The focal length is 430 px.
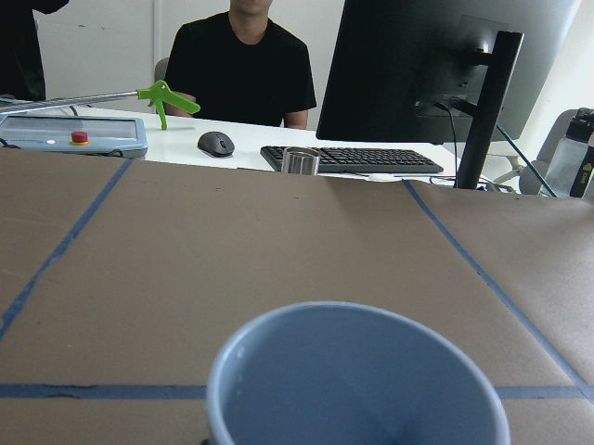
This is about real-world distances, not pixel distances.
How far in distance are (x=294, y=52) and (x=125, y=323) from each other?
4.242 feet

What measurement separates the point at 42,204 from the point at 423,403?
41.9 cm

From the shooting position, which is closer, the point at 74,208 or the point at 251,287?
the point at 251,287

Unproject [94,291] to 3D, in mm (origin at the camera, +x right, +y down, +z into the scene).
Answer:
(-155, 54, 327)

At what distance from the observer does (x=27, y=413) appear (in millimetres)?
227

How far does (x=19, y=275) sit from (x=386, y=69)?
566 millimetres

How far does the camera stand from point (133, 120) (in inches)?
40.37

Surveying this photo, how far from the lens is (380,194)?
60.3 centimetres

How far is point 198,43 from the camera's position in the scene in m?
1.36

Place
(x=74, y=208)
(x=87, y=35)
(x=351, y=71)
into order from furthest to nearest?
(x=87, y=35)
(x=351, y=71)
(x=74, y=208)

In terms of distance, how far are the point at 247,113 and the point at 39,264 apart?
1161 mm

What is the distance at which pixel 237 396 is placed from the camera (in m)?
0.17

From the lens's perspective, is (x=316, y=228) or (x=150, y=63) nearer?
(x=316, y=228)

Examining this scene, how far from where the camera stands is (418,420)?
0.607 ft

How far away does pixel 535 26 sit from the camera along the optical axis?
77.0cm

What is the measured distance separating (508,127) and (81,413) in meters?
0.91

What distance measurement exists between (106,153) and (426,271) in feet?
2.21

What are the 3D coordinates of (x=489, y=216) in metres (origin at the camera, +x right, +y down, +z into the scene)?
(0.260, -0.006, 0.583)

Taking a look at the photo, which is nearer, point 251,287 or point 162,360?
point 162,360

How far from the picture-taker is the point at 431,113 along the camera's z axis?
29.82 inches

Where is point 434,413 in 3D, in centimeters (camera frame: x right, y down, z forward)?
(5.7, 8.0, 17.9)

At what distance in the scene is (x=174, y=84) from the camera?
1391 millimetres

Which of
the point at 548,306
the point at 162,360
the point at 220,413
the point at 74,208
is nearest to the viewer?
the point at 220,413
